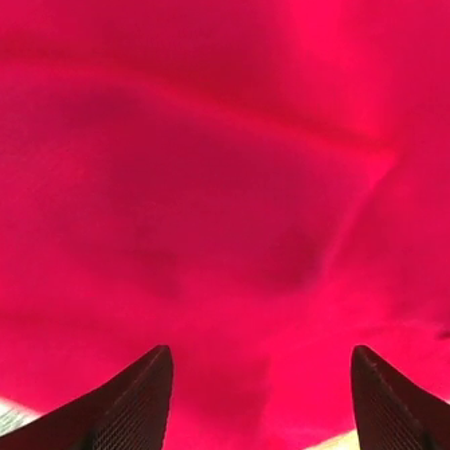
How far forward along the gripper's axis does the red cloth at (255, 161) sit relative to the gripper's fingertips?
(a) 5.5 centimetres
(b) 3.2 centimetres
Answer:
b
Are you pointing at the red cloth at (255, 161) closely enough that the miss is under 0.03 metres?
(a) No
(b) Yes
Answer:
a
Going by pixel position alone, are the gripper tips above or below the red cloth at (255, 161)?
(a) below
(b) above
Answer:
a
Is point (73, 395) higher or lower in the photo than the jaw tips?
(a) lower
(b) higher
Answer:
a
